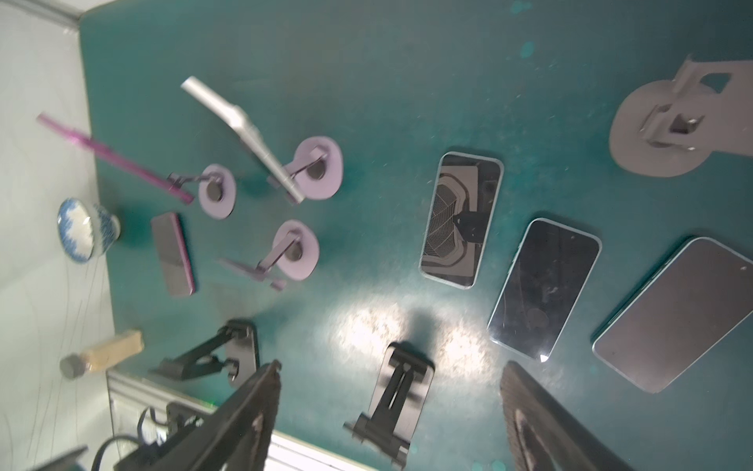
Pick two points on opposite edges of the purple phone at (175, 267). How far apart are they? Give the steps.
True span ≈ 15.5 cm
Opposite edges: (163, 214), (182, 296)
Span in pixels = √((182 − 163)² + (296 − 214)²) = 84 px
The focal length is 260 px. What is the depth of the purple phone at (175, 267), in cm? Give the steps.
Distance = focal length × true span / span in pixels = 260 × 15.5 / 84 = 48.0 cm
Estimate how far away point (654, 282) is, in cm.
26.2
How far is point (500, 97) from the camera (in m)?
0.302
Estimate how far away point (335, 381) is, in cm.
41.6
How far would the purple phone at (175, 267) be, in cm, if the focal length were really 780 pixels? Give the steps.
Distance = focal length × true span / span in pixels = 780 × 15.5 / 84 = 143.9 cm
